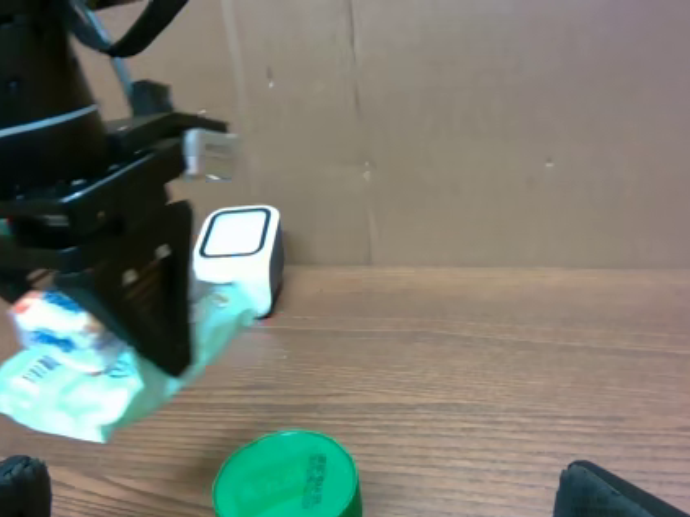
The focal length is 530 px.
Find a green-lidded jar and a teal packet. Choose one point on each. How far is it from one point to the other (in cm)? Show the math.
Green-lidded jar: at (286, 491), depth ≈ 23.0 cm
Teal packet: at (66, 402), depth ≈ 21.3 cm
Offset across the image ≈ 9.8 cm
Depth offset = 23.0 − 21.3 = 1.7 cm
Total distance = √(offset across the image² + depth offset²) = √(9.8² + 1.7²) = 9.9 cm
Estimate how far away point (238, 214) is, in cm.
60.7
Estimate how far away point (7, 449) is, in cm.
41.2
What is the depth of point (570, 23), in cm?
48.0
